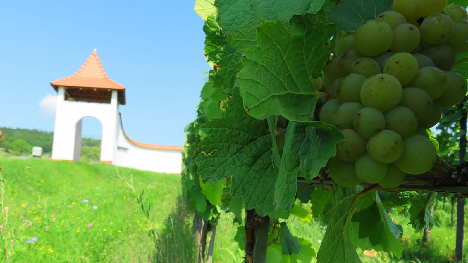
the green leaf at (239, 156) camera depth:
0.40 m.
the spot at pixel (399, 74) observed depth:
0.38 m.
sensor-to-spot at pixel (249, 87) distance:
0.38 m.
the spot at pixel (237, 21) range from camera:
0.39 m.
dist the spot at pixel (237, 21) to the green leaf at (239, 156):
0.12 m.
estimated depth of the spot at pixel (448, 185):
0.39 m.
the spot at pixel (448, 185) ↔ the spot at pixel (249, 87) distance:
0.20 m.
